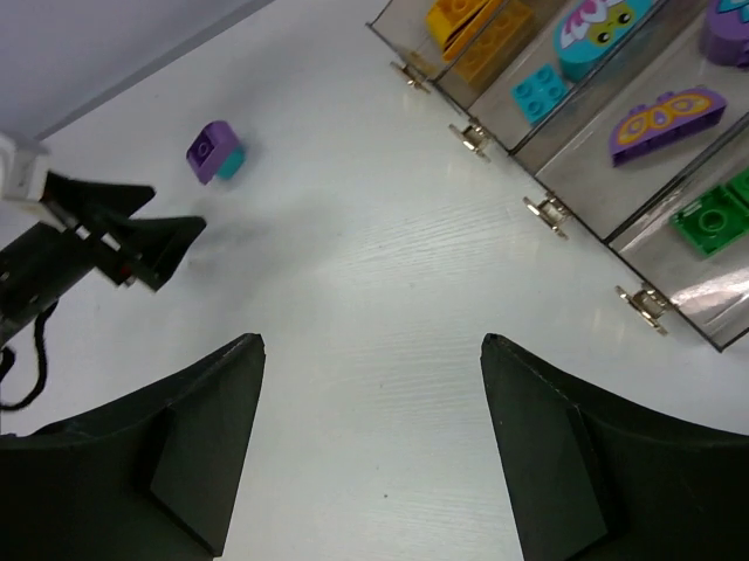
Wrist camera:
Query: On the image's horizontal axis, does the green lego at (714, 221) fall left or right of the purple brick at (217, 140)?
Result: right
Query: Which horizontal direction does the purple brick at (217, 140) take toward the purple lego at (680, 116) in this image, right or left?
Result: right
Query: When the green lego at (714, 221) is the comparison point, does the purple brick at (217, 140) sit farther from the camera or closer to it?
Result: farther
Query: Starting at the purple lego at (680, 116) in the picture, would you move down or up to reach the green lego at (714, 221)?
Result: down
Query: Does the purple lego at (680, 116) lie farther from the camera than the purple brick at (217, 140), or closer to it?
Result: closer
